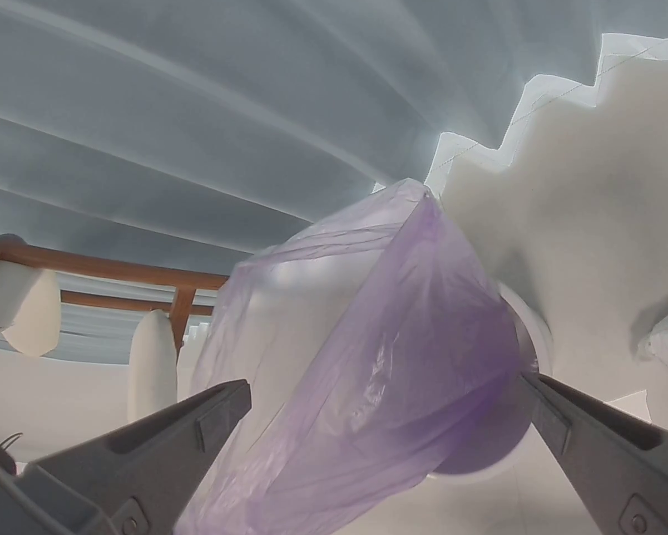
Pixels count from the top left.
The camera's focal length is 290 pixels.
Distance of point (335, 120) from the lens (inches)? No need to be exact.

Around 16 inches.

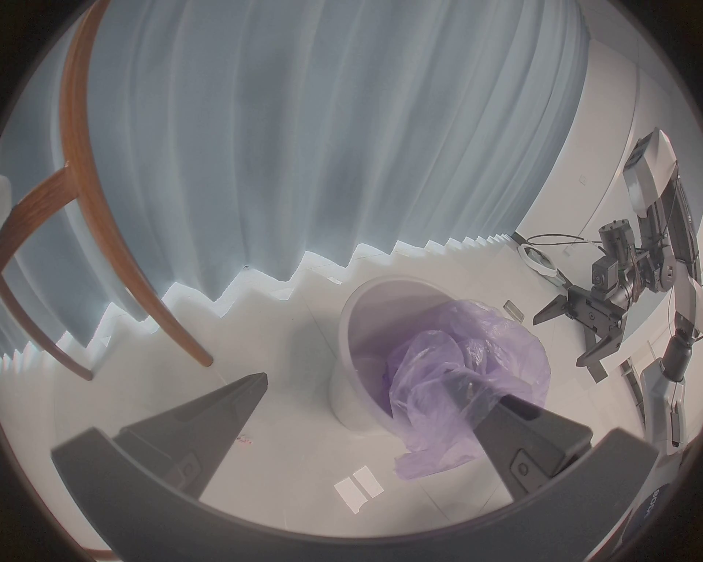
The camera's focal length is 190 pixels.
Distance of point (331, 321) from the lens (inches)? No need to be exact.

Around 20 inches.

